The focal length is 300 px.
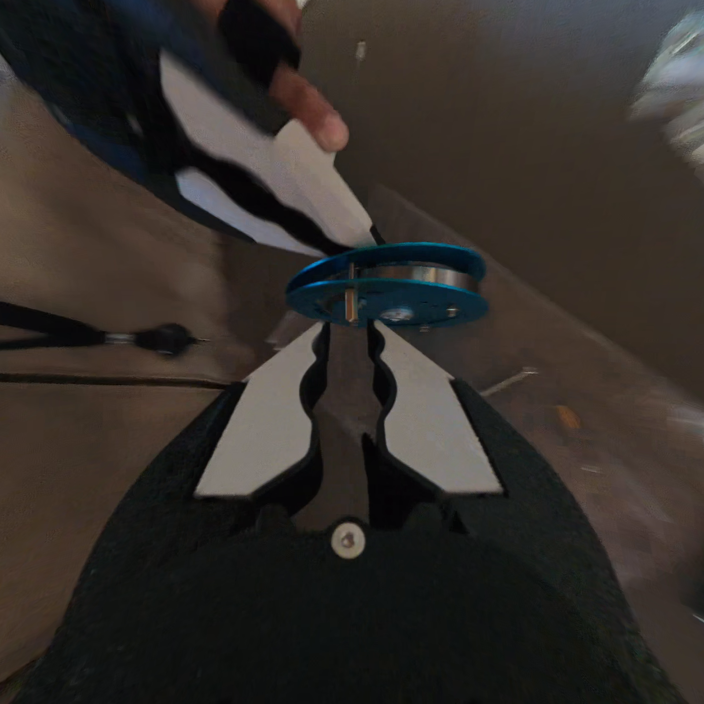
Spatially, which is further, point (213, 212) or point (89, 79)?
point (213, 212)

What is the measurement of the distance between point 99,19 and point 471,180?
0.22 m

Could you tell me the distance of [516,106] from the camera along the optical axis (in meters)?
0.22

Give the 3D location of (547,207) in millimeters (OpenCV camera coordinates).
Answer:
(136, -100, 205)

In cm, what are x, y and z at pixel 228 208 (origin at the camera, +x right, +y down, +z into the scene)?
(-5.9, -6.9, 14.2)

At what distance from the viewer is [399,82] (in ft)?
0.84

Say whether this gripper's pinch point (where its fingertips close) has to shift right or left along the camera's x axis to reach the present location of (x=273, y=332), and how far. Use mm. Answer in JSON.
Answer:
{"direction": "left", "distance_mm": 77}

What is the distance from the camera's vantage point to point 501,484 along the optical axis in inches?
2.54

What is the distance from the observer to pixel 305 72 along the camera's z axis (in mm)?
300

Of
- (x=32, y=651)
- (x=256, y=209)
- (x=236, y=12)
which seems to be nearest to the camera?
(x=236, y=12)

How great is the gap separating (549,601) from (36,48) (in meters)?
0.21

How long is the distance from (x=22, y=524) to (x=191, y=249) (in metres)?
0.26

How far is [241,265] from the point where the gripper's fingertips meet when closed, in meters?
0.22

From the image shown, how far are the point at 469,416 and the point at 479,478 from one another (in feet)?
0.06

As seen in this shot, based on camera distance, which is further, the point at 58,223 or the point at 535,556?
the point at 58,223

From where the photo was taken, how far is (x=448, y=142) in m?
0.24

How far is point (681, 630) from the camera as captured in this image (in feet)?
0.55

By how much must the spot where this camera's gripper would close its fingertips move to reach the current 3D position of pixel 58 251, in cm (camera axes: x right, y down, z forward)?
(-24.0, -6.7, 9.1)

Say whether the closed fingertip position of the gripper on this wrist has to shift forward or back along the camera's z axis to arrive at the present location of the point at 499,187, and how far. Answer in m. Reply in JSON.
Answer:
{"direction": "forward", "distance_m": 0.066}

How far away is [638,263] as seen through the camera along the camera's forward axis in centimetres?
18.3

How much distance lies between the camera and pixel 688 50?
0.18m

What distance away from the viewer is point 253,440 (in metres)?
0.07

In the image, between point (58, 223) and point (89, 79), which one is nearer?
point (89, 79)

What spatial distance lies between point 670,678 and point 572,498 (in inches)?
9.22

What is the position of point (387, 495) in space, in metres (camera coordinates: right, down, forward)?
(0.029, 0.116, 0.238)

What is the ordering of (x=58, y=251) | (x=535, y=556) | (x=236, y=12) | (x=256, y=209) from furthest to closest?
(x=58, y=251)
(x=256, y=209)
(x=236, y=12)
(x=535, y=556)

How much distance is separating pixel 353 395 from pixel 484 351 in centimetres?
11.1
